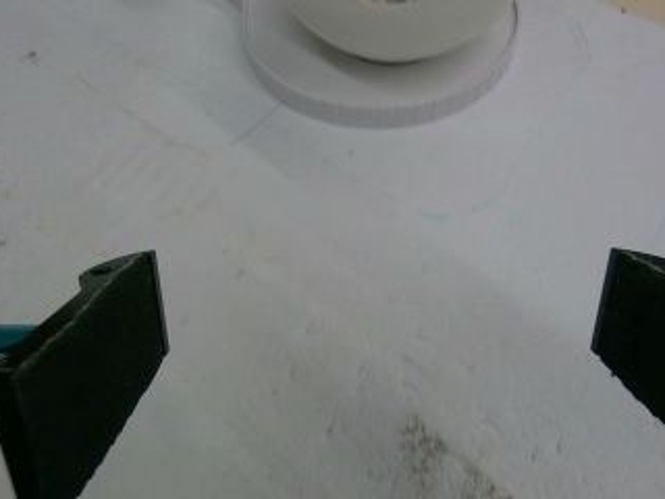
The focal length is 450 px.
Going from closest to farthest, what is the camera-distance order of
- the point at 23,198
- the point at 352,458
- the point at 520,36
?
the point at 352,458 < the point at 23,198 < the point at 520,36

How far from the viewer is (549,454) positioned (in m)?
0.169

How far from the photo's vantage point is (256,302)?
202 mm

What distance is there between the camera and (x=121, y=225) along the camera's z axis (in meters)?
0.223

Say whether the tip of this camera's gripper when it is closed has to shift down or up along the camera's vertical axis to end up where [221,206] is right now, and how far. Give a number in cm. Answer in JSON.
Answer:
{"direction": "up", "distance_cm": 3.0}

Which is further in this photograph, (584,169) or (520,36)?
(520,36)

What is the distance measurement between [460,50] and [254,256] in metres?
0.163

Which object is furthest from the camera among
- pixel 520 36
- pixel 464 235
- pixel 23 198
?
pixel 520 36

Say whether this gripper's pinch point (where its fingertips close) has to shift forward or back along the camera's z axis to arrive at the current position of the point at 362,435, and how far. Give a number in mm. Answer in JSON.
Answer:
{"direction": "forward", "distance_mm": 62}

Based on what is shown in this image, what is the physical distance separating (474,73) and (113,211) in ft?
0.671

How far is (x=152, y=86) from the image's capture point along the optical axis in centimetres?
26.8

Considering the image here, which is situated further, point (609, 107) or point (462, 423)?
point (609, 107)

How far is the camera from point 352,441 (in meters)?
0.174

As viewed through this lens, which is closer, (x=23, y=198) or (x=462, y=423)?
(x=462, y=423)

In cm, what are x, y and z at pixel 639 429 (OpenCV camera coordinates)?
(11.8, 6.9, 17.2)

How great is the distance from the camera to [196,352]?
19.2 centimetres

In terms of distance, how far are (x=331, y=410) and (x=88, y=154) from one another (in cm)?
18.9

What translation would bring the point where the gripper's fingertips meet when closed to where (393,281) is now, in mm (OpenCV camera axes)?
(20, 6, 92)

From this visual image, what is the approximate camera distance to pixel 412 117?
0.241 metres

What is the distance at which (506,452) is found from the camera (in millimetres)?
170

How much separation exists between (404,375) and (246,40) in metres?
0.209

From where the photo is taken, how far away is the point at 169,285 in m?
0.207

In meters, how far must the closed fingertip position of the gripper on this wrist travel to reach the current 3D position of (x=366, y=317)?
0.087

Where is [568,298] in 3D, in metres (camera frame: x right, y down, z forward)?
(0.103, 0.021, 0.198)

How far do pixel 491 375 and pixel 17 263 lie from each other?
0.735 ft

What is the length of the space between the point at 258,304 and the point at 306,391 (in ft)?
0.145

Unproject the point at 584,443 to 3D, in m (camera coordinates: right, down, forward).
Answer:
(0.096, 0.074, 0.171)
